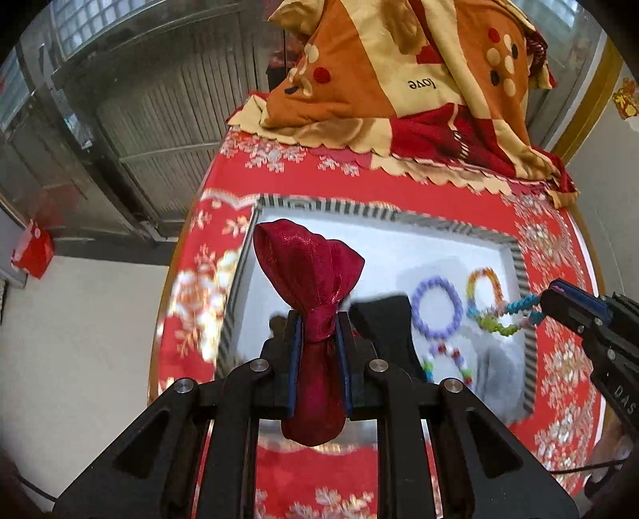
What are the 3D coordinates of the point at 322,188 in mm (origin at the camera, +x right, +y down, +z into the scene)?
(8, -94, 308)

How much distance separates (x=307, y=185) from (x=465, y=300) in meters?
0.241

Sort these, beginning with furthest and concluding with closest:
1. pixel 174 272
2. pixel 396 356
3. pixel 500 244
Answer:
pixel 500 244 > pixel 174 272 > pixel 396 356

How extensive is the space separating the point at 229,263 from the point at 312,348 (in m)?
0.179

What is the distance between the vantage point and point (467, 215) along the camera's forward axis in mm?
302

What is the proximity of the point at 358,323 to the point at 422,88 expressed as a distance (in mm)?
402

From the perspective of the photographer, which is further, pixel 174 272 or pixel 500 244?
pixel 500 244

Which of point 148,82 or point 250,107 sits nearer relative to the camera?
point 250,107

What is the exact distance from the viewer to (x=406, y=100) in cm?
33.4

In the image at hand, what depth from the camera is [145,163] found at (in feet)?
2.335

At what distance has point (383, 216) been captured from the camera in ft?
0.846

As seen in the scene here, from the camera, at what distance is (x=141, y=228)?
1048 mm

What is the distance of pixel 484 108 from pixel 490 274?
30.5 cm

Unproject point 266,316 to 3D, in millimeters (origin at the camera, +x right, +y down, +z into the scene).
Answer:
(-48, 54, 232)

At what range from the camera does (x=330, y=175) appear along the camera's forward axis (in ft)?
1.044

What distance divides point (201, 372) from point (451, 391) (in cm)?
22.0

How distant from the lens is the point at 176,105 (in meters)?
0.525

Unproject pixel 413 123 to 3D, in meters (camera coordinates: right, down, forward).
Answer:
(0.158, -0.223, 0.331)

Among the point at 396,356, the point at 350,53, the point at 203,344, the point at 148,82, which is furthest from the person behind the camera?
the point at 148,82

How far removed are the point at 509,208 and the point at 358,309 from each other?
34.4cm

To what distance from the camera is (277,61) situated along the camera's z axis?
442mm

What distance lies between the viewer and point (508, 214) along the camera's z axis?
1.015 feet

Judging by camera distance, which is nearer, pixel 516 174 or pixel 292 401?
pixel 292 401
